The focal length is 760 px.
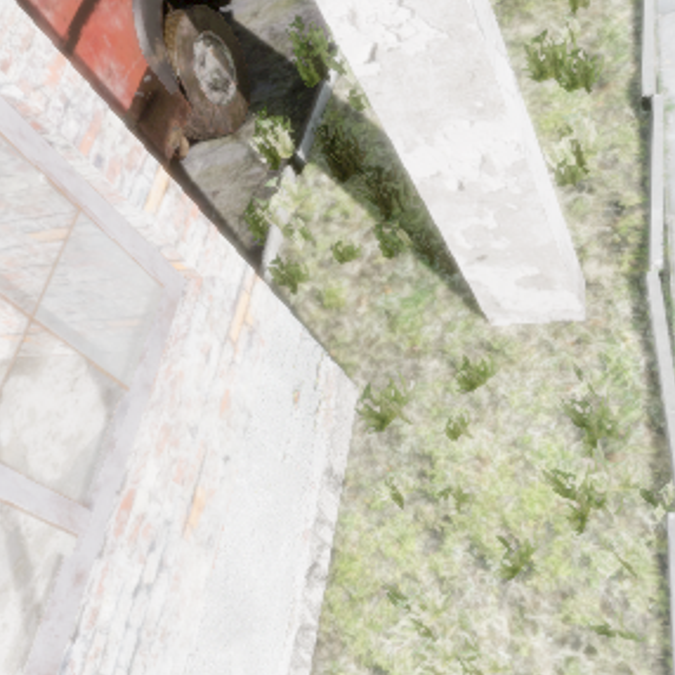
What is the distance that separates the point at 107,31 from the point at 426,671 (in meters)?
5.00

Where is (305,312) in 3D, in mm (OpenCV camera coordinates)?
(-272, -217, 5993)

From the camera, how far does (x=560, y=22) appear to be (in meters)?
6.42

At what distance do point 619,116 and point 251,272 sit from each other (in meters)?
3.21

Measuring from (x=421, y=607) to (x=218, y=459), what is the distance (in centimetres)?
151

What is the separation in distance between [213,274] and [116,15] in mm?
3196

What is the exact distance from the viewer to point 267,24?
331 inches

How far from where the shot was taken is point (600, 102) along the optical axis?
19.0 ft

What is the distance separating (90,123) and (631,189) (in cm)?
378

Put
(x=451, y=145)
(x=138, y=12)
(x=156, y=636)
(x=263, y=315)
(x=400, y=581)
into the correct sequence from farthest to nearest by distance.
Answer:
(x=138, y=12) > (x=400, y=581) > (x=263, y=315) > (x=451, y=145) > (x=156, y=636)

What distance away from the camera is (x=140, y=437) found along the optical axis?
3462mm

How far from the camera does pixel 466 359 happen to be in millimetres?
4913

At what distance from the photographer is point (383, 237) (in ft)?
19.1

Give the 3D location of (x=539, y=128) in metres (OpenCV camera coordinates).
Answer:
(1.56, -1.65, 5.93)

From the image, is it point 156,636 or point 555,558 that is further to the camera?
point 555,558

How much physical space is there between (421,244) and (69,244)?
2755 millimetres

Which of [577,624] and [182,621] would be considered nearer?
[182,621]

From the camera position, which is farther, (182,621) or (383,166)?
(383,166)

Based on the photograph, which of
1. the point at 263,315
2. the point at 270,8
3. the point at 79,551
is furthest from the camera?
the point at 270,8

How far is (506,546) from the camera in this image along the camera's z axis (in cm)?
443

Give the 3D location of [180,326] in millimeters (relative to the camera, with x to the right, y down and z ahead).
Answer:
(-792, -64, 3718)

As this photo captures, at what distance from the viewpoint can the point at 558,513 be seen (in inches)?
176

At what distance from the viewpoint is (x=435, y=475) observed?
16.0ft
